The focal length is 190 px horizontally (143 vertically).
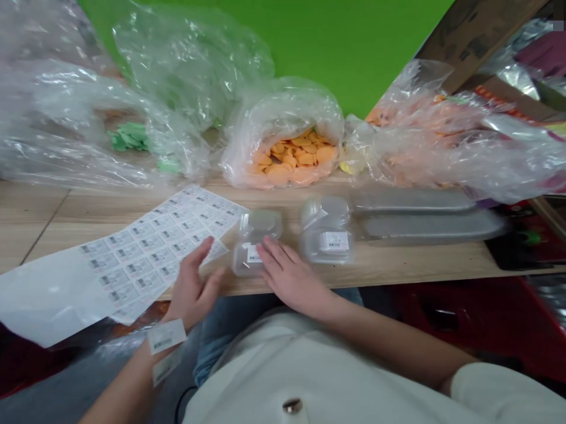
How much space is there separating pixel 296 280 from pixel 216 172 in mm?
368

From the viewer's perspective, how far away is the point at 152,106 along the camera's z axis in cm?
36.7

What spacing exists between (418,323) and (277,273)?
108.0cm

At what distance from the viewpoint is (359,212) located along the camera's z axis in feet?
1.32

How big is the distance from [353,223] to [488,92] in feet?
2.71

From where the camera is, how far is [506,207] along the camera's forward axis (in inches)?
19.87

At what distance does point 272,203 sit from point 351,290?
1.129ft

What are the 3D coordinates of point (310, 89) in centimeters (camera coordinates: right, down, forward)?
(5.0, -29.0, 32.5)

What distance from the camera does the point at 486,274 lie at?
17.70 inches

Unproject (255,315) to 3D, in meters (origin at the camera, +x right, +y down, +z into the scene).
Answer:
(-0.055, 0.280, 0.380)

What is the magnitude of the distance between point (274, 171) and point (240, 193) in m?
0.12

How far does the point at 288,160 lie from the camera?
49.1 centimetres

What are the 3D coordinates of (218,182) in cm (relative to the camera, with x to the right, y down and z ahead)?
(-15.7, -9.6, 45.2)

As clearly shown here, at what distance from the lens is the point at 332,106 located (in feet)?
1.15

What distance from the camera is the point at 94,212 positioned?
1.218 feet

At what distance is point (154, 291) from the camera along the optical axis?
31.8cm

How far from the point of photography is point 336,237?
0.31 m

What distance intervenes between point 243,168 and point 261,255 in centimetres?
24.5
